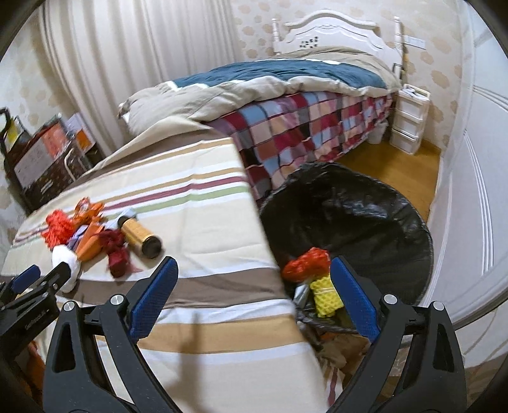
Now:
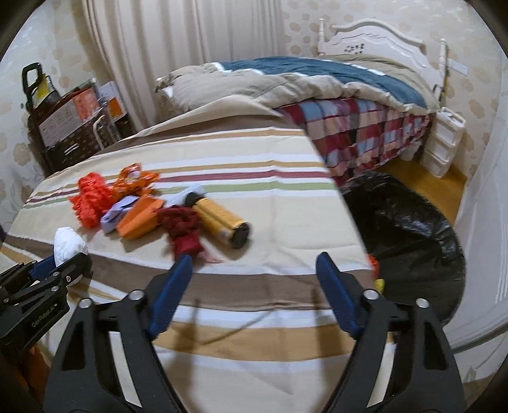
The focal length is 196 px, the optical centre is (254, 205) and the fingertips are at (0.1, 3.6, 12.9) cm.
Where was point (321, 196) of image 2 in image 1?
[230, 201]
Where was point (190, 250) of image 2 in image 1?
[118, 264]
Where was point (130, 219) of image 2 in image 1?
[83, 244]
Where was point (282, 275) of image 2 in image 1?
[182, 277]
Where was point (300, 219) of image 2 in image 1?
[205, 226]
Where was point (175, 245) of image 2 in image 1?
[109, 261]
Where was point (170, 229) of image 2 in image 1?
[106, 248]
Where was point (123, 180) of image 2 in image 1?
[77, 213]
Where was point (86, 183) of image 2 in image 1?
[52, 219]
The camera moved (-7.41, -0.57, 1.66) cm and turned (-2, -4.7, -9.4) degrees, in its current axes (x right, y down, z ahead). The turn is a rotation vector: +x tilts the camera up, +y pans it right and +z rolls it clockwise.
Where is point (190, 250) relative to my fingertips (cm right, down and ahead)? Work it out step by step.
Match in image 1: (118, 264)
Lens distortion: too large to triangulate
Estimated depth ≈ 13.7 cm
Right of the camera ≈ -4.7 cm
Down from the camera ≈ 3.3 cm
Offset = (right, down, depth) − fingertips = (-4.7, 3.3, 13.7) − (0.1, 3.6, 12.9) = (-4.8, -0.3, 0.8) cm
Between the fingers? maybe
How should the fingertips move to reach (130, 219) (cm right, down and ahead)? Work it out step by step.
Match in image 1: (83, 244)
Lens distortion: too large to triangulate
Estimated depth ≈ 16.5 cm
Right of the camera ≈ -12.3 cm
Down from the camera ≈ 1.4 cm
Offset = (right, down, depth) − fingertips = (-12.3, 1.4, 16.5) − (0.1, 3.6, 12.9) = (-12.4, -2.2, 3.6) cm
Between the fingers? no
